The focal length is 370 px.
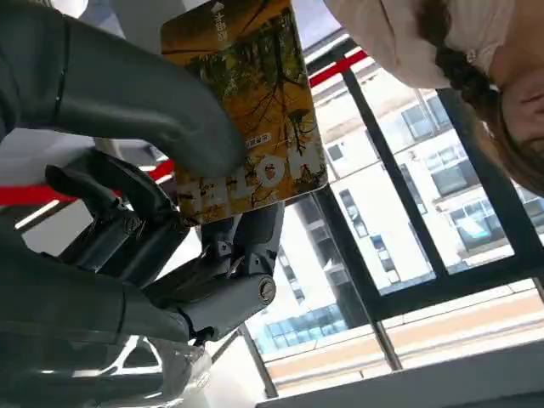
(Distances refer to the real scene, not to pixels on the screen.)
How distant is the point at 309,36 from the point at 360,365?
300.9cm

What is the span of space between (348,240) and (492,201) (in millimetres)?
1124

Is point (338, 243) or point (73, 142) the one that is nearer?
point (73, 142)

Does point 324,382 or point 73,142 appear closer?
point 73,142

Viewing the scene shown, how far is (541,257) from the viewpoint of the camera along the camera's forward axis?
2.793 meters

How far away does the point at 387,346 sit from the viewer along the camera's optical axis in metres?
3.397

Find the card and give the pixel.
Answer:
(250, 111)

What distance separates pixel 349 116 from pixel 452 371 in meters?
2.157

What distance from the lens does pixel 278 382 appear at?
386.8 centimetres

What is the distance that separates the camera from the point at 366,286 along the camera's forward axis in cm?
330.7

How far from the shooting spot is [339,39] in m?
3.109

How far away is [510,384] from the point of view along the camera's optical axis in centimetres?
241.8

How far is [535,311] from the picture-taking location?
328.6cm

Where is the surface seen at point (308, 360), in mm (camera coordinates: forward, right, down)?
(3779, 369, 1605)

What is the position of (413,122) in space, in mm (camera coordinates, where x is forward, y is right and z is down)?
(3207, 1179, -682)

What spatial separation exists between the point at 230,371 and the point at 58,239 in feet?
6.458

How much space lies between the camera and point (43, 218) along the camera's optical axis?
3.204 meters
